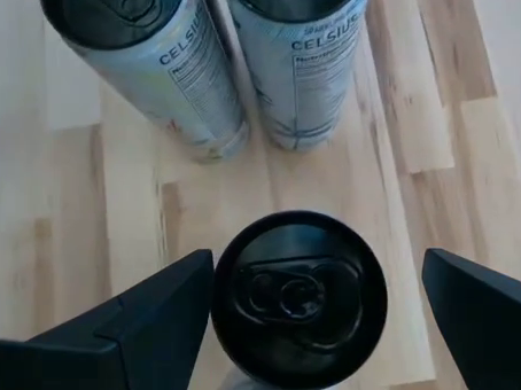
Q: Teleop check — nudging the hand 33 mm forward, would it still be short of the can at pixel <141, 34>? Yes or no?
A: yes
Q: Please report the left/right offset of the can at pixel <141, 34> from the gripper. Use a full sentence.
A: The left-right offset of the can at pixel <141, 34> with respect to the end effector is 2.5 in left.
